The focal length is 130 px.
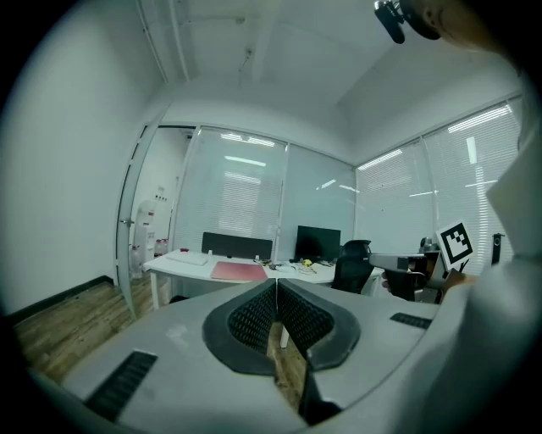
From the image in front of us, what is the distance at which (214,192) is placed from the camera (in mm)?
1380

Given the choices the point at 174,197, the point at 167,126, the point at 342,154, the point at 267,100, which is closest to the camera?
the point at 167,126

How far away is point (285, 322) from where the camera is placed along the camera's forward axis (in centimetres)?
8.9

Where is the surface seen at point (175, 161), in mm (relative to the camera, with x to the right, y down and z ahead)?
(-2397, -1370, 2575)

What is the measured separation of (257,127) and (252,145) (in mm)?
296

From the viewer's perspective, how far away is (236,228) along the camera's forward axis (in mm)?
1422

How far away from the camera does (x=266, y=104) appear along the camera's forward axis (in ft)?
5.17

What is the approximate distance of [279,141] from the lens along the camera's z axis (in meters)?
1.61

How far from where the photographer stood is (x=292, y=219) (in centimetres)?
158.7

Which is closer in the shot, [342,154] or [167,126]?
[167,126]

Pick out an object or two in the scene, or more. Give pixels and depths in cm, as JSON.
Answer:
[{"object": "mat", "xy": [240, 271], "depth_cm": 100.3}]

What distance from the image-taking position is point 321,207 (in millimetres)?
1703

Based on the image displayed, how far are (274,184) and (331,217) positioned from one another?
0.93 m

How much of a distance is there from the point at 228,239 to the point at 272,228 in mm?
525

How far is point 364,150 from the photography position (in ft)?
5.60

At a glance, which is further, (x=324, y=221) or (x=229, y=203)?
(x=324, y=221)

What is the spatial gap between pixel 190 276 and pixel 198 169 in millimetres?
1190

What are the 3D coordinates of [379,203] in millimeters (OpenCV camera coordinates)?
(1464, -177, 1448)
